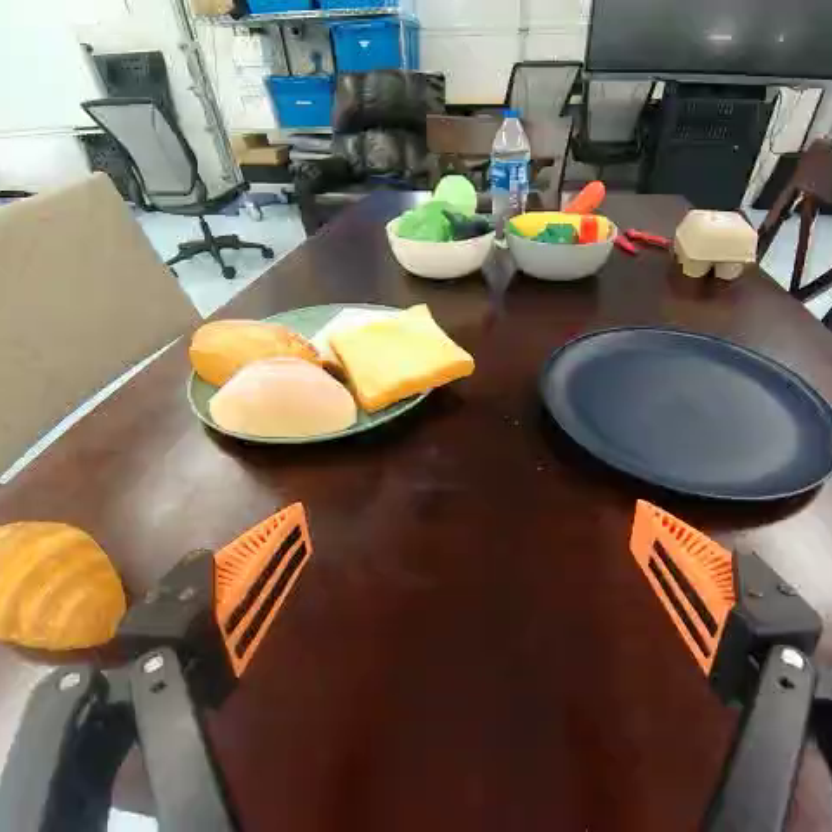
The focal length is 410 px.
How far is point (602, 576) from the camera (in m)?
0.265
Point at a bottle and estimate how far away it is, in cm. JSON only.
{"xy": [508, 174], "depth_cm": 66.8}
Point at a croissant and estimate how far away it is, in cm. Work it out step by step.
Pixel: (37, 588)
Edges: (32, 520), (32, 649)
Span in pixels = 649 − 520 = 129 px
Real span ≈ 7.5 cm
Depth = focal length × real span ÷ span in pixels = 410 × 7.5 ÷ 129 = 23.8 cm
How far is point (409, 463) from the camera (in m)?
0.343
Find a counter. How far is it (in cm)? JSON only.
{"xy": [439, 694], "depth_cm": 21.4}
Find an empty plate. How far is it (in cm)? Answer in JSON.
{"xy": [695, 411], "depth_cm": 38.3}
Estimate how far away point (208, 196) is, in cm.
242.1
